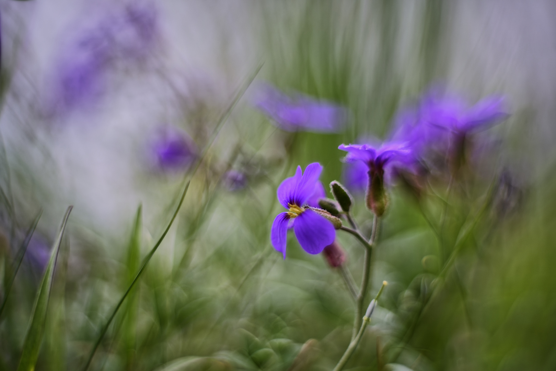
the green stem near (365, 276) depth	3.6 in
